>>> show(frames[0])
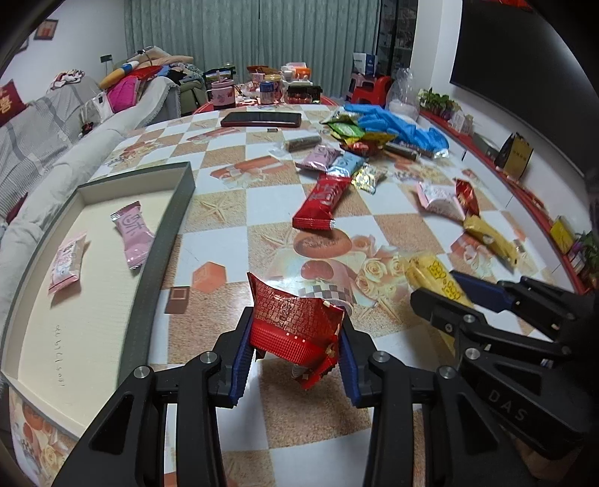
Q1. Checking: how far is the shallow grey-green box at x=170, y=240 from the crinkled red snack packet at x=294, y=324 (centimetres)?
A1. ~15.2cm

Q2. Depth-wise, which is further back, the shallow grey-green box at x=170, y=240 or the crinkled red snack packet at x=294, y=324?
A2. the shallow grey-green box

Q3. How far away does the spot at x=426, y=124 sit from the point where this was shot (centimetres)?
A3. ~158.0cm

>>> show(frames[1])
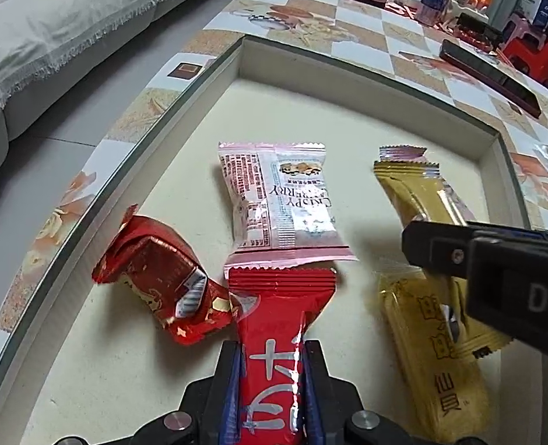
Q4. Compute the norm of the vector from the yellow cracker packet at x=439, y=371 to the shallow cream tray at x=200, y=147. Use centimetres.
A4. ~16.9cm

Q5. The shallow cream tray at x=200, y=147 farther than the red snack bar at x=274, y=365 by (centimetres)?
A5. ~10.1cm

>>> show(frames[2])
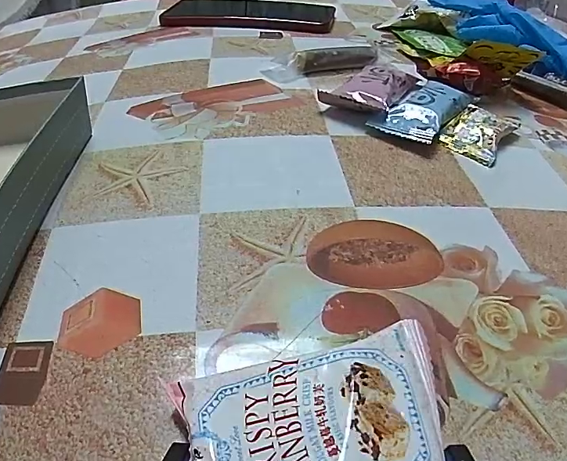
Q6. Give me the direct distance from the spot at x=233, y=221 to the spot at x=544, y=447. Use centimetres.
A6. ~14.1cm

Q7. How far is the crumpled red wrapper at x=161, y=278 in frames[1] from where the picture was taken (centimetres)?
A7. ~11.8cm

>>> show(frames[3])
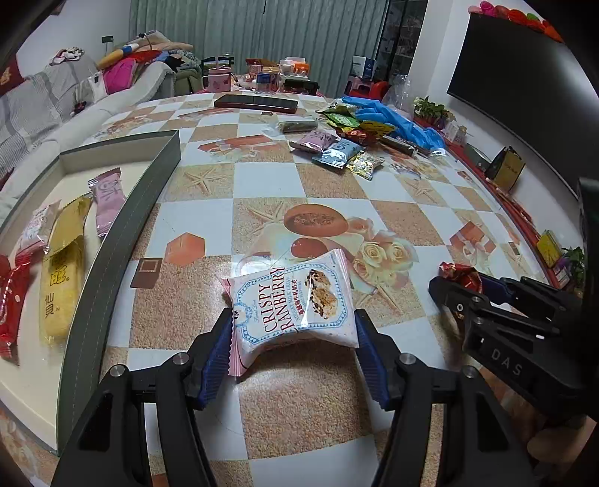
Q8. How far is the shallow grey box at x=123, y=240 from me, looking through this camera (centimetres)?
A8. ~12.3cm

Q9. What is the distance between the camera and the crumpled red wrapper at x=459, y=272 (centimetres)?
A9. ~13.6cm

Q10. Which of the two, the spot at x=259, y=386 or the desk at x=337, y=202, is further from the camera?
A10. the desk at x=337, y=202

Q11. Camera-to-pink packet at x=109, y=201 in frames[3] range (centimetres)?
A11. ~14.4cm

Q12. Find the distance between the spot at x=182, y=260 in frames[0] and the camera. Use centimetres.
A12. ~18.8cm

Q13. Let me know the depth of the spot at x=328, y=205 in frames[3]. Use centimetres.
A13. ~19.9cm

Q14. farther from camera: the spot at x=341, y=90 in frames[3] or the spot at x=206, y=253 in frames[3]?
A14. the spot at x=341, y=90 in frames[3]

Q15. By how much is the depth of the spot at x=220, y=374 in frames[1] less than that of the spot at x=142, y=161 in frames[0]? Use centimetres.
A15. 22.2cm

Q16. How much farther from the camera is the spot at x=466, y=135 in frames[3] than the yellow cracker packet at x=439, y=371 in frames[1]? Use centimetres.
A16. 129.1cm

